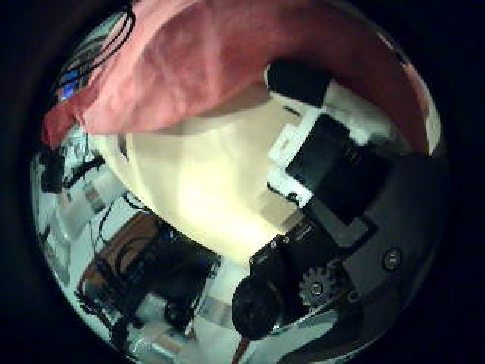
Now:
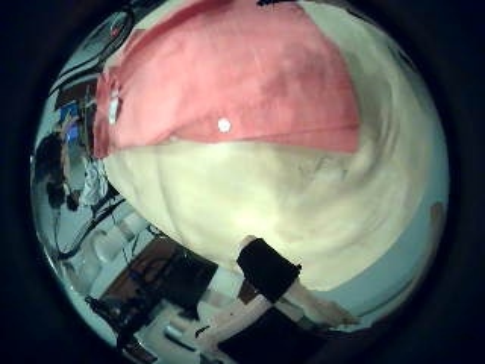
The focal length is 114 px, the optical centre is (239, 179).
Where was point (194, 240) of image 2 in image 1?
[194, 215]
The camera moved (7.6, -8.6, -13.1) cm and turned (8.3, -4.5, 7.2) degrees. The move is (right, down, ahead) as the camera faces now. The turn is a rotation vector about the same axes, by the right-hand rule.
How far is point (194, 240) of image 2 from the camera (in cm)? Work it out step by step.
Same point in image 1: (194, 215)
Lens distortion: too large to triangulate
Depth: about 26.6 cm
